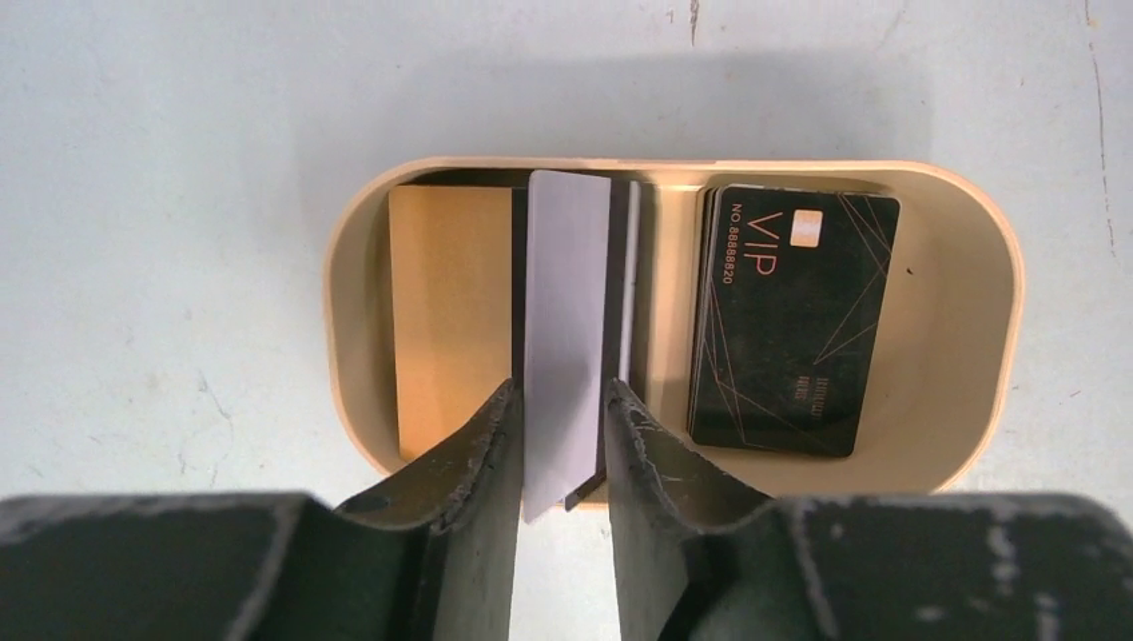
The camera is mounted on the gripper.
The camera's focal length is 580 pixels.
(1) If the camera were level and pointing due south, would the dark card @ (796, 243) be toward the east or west?
Solution: West.
(2) Would the dark card @ (796, 243) get closer to the centre if the camera's view shifted left?
Solution: No.
